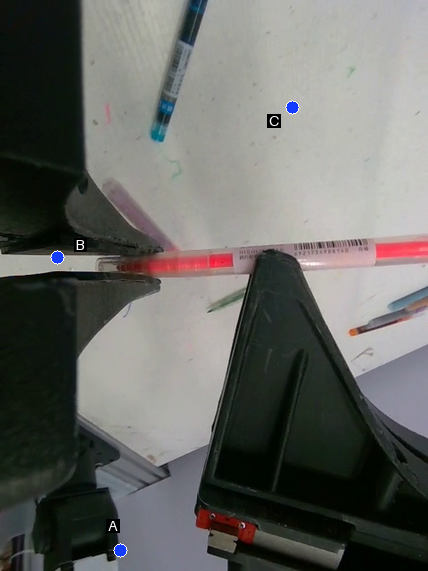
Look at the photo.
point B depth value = 27.9 centimeters
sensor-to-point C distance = 25.7 centimeters
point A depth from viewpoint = 64.8 centimeters
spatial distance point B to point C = 21.6 centimeters
